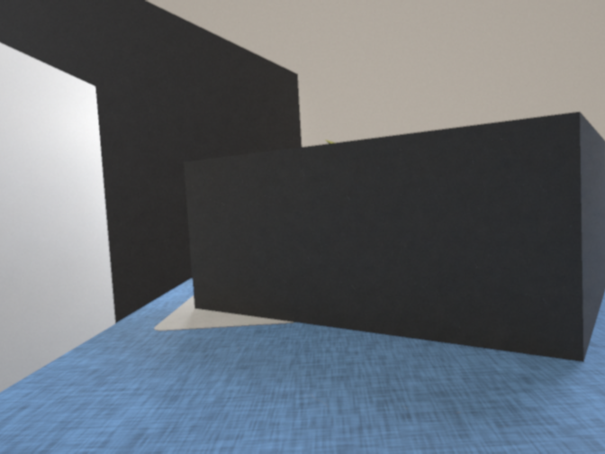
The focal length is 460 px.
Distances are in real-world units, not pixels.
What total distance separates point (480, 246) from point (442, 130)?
0.094 meters

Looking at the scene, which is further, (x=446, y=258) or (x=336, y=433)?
(x=446, y=258)

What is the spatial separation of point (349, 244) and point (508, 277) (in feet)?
0.450

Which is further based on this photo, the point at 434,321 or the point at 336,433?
the point at 434,321

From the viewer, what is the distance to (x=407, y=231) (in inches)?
14.88

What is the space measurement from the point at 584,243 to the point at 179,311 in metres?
0.416

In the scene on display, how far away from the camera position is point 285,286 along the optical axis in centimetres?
46.2

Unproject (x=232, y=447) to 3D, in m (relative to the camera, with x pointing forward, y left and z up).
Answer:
(0.236, 0.035, -0.111)

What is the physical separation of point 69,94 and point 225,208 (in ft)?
1.914

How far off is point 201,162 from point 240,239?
0.100 m

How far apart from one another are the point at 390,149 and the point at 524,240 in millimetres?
128

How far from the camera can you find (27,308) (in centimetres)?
75.1

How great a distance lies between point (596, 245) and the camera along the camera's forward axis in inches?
15.86

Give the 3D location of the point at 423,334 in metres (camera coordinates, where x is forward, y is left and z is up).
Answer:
(0.377, -0.100, -0.089)

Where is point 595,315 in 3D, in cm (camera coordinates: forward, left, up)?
(39.0, -25.6, -7.8)

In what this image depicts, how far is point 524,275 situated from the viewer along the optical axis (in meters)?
0.325

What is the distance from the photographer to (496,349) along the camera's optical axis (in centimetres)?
34.2

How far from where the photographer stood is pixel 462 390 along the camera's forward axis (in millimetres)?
280

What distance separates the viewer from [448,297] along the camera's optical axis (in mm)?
361

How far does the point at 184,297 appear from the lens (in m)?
0.621
